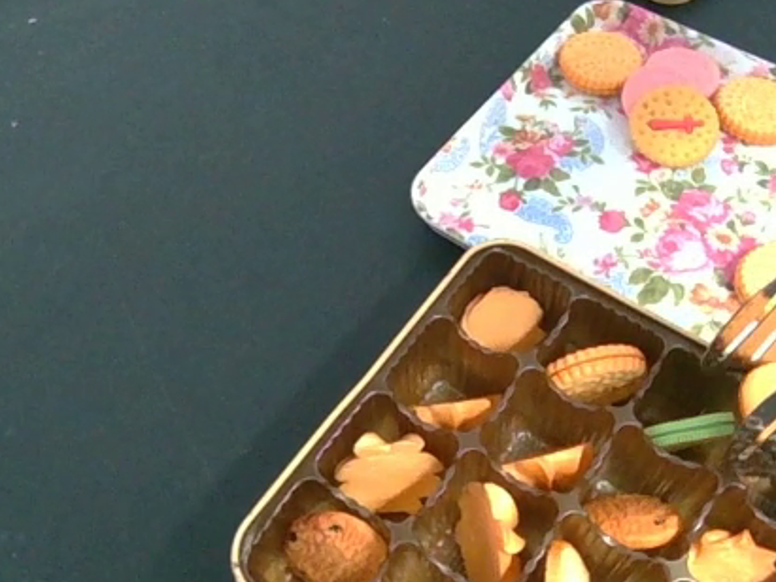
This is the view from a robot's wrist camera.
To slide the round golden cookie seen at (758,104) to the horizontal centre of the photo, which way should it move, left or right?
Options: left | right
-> left
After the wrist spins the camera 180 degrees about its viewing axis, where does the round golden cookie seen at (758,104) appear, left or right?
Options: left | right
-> left
